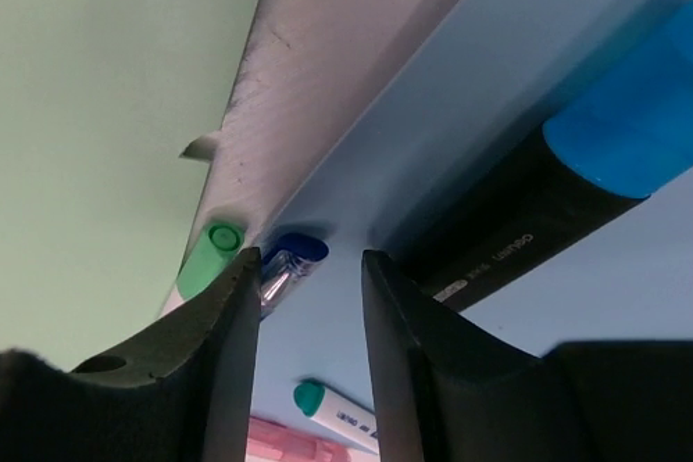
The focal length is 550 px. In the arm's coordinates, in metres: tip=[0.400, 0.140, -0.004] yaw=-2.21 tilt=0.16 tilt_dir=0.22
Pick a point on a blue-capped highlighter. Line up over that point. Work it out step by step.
Blue-capped highlighter: at (589, 169)
Going straight down, the gripper lands at: (311, 263)
Gap right in the image: about 0.055 m
Gap up in the image: about 0.051 m
Image right, in the arm's axes = (cos(yaw), sin(yaw)) = (cos(-2.21), sin(-2.21)) = (-0.597, -0.803)
Image up, in the arm's axes = (-sin(yaw), cos(yaw)) = (0.803, -0.597)
Move = gap right * image right + gap up * image up = 0.055 * (-0.597, -0.803) + 0.051 * (0.803, -0.597) = (0.008, -0.075) m
Goal = tip + move = (0.400, 0.140) + (0.008, -0.075) = (0.408, 0.065) m
Length of the move = sqrt(0.008^2 + (-0.075)^2) = 0.075 m
Lined up already (within 0.02 m)? 0.075 >= 0.02, so no
